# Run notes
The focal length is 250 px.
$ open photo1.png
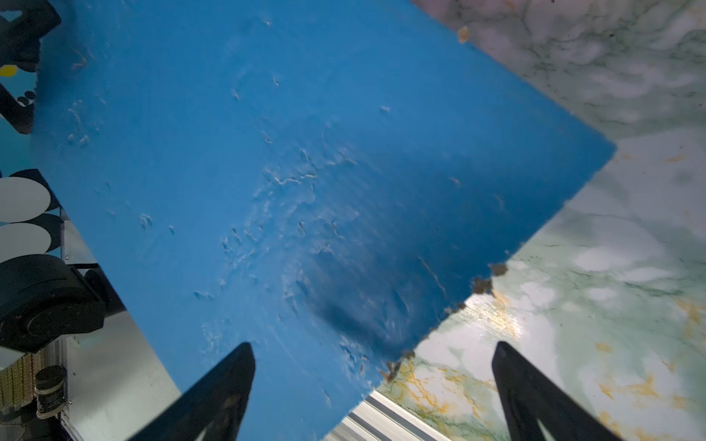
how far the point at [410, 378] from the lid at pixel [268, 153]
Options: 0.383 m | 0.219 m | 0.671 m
0.219 m
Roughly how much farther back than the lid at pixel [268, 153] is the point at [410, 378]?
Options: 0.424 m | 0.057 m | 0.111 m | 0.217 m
0.111 m
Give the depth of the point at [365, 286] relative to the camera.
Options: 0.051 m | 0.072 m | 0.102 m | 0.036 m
0.102 m
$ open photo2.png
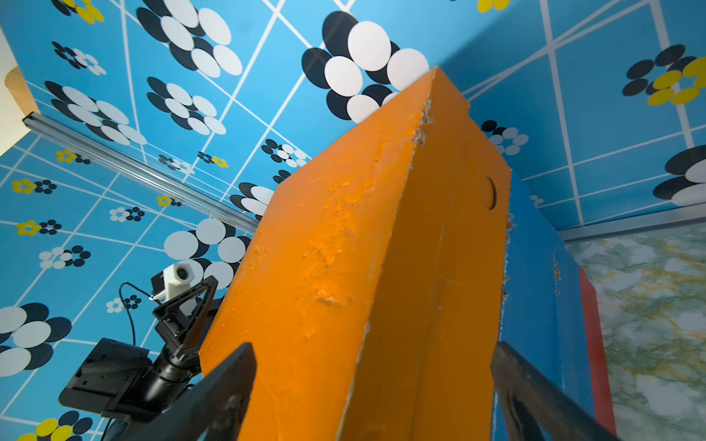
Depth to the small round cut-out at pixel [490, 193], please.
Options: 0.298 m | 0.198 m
0.198 m
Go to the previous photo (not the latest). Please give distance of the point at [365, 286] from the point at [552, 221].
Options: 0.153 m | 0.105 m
0.153 m
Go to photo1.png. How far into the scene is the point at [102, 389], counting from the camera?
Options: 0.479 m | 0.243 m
0.479 m
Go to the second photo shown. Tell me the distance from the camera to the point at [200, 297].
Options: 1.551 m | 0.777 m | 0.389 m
0.389 m
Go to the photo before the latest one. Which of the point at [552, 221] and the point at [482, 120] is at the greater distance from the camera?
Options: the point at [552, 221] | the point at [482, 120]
the point at [552, 221]
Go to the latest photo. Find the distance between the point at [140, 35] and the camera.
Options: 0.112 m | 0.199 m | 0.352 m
0.352 m
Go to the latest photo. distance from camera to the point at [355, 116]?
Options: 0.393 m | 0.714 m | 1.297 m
0.393 m
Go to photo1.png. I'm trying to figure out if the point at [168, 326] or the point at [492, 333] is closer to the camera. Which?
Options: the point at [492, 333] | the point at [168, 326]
the point at [168, 326]
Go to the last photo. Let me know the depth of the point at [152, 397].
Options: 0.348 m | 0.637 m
0.348 m
